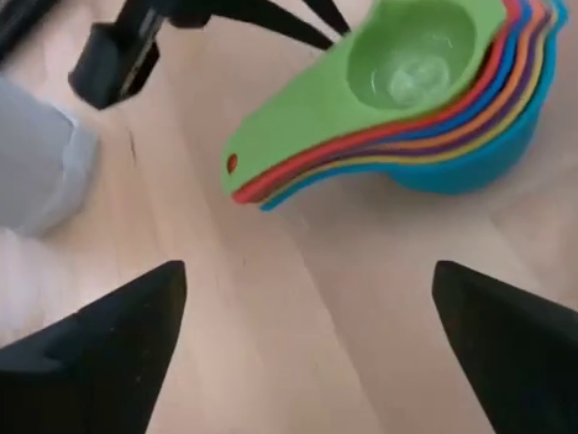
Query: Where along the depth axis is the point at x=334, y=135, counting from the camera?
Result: 0.164 m
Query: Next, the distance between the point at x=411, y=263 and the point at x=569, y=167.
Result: 0.083 m
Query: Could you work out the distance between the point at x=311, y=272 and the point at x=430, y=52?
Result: 0.127 m
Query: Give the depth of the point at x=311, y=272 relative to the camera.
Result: 0.230 m
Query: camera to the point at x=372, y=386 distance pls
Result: 0.198 m
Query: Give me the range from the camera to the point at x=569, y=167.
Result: 0.182 m
